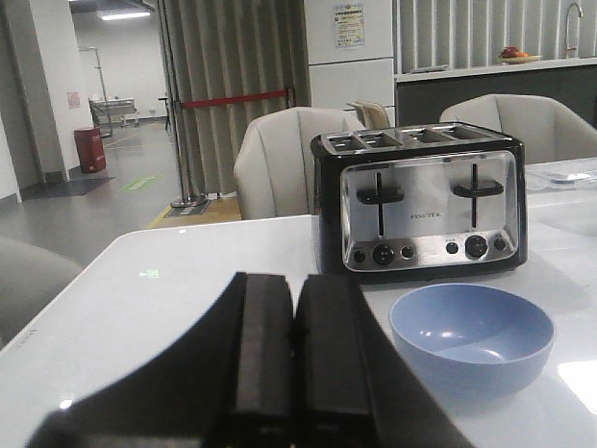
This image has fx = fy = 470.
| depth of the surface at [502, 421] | 38.1 cm |
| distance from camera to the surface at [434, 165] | 57.0 cm |
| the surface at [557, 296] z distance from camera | 55.8 cm |
